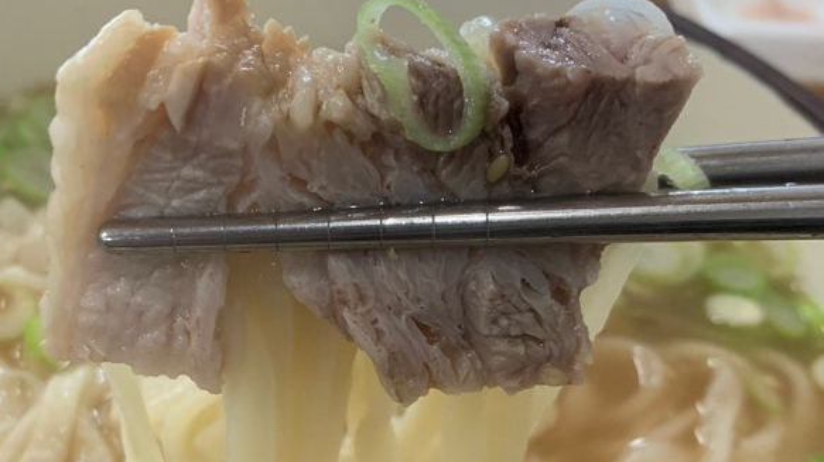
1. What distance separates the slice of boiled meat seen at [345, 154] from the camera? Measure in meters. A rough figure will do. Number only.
0.16
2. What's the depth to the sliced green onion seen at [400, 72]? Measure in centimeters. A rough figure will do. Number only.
16
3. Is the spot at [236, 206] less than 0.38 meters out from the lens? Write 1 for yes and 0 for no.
1
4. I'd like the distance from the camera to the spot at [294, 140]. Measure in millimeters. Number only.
164
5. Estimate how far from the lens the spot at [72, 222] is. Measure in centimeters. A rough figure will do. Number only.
17
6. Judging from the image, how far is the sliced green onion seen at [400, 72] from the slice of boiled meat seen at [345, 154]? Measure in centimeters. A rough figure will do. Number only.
1
